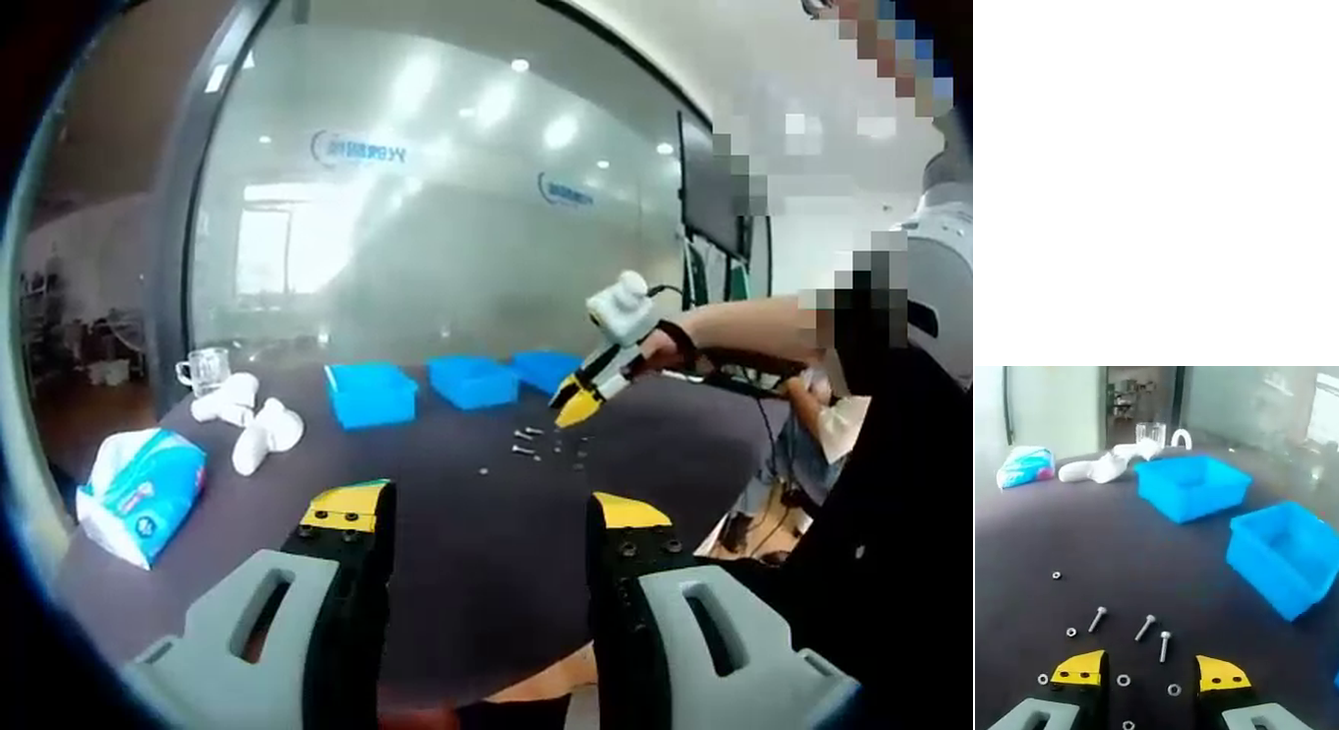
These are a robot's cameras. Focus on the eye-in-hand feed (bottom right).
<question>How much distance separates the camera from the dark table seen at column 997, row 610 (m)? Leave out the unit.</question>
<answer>0.157</answer>
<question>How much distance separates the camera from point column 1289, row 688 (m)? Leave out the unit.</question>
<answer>0.119</answer>
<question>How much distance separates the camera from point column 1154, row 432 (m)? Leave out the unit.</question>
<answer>0.526</answer>
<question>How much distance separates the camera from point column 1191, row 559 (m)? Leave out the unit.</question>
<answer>0.231</answer>
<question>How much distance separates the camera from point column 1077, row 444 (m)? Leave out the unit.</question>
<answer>1.396</answer>
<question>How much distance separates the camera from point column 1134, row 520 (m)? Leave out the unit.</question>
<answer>0.282</answer>
